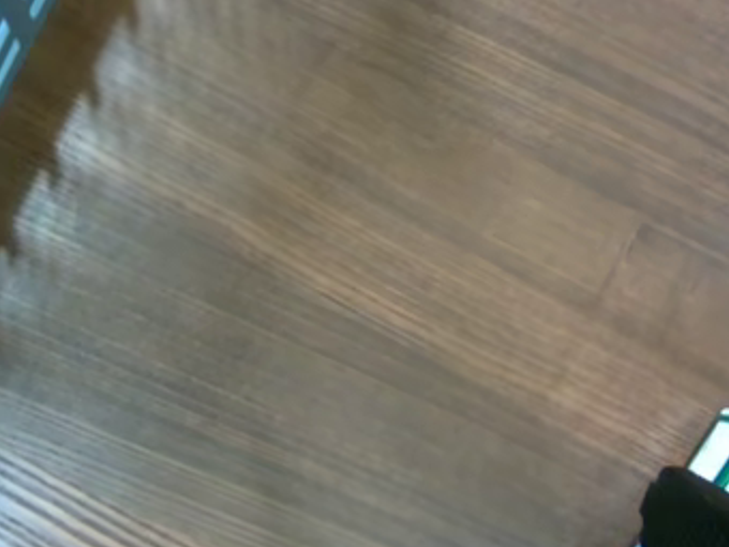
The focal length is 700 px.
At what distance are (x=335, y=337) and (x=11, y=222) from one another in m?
0.149

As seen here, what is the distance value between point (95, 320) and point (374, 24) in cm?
18.0

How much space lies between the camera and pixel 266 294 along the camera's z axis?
30.4 centimetres

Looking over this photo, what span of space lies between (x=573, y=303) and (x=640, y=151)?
0.257 feet

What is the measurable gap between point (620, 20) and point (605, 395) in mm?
175

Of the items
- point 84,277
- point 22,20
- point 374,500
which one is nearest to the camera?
point 22,20

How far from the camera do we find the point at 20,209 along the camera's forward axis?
0.928ft

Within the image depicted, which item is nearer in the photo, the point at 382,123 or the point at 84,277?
the point at 84,277

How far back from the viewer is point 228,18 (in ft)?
0.986

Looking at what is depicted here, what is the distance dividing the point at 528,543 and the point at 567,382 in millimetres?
75

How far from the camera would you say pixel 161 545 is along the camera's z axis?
0.294 metres

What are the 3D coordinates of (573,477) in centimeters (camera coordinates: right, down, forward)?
(9.4, 9.3, 33.1)

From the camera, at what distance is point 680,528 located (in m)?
0.088

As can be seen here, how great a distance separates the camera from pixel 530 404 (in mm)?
327

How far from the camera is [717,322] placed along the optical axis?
1.134 feet

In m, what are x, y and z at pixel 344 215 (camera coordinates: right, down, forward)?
(-0.010, -0.026, 0.311)

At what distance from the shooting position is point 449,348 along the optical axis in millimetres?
320

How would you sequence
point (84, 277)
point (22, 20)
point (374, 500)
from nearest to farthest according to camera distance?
point (22, 20)
point (84, 277)
point (374, 500)

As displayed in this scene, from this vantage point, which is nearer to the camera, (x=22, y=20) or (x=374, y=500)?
(x=22, y=20)

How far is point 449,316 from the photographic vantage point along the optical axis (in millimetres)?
320

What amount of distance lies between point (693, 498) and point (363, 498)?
9.39 inches

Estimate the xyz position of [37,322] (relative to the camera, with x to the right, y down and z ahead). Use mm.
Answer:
(-140, 21, 284)

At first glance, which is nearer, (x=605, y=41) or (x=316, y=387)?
(x=316, y=387)
